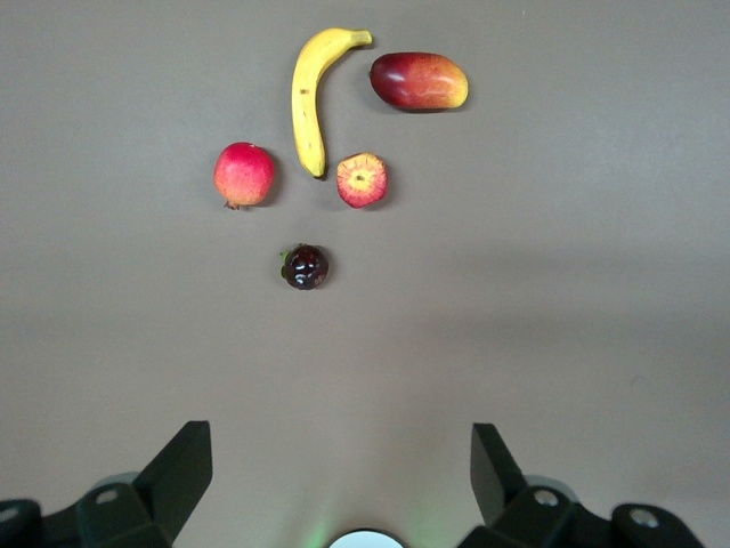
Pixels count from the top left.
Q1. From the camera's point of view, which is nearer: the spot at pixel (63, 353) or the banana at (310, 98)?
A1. The banana at (310, 98).

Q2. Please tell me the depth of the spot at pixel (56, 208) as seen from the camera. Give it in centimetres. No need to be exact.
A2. Approximately 63 centimetres.

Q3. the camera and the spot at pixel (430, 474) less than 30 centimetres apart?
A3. No.

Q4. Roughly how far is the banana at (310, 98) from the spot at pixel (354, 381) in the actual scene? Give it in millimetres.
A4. Approximately 396 millimetres.

